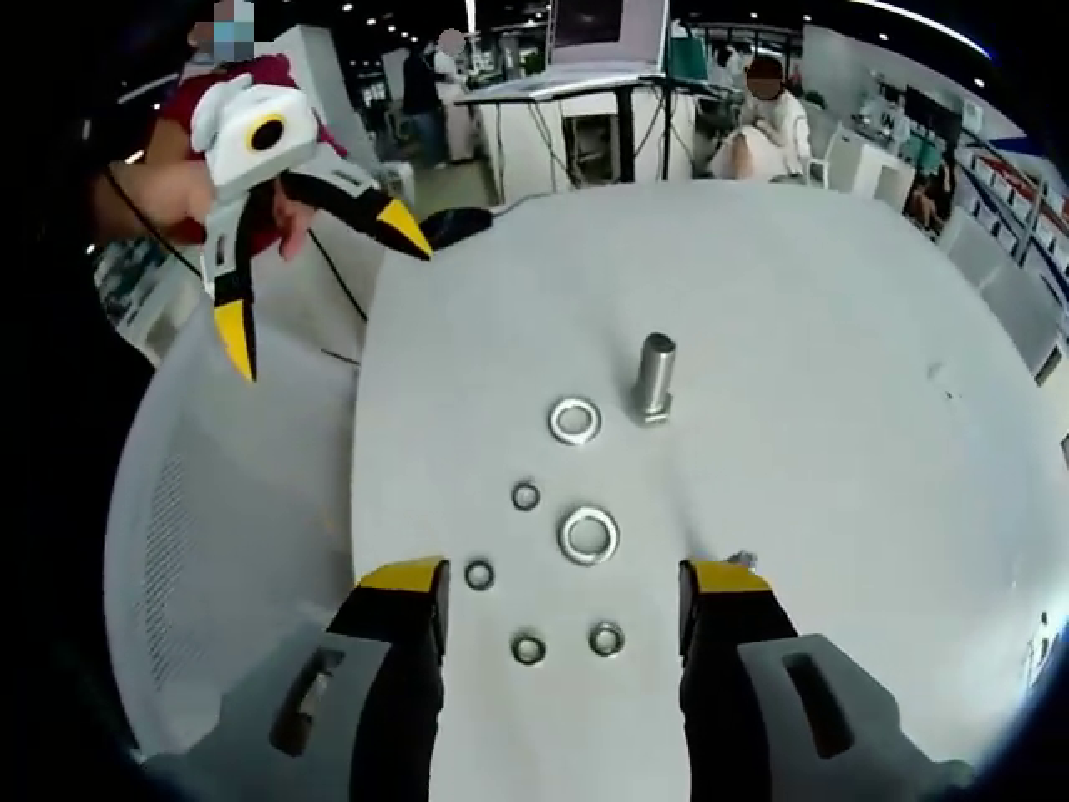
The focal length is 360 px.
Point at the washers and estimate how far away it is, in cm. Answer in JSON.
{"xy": [588, 535], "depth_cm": 19.6}
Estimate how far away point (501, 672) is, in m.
0.155
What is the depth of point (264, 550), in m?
0.172
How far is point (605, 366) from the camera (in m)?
0.261
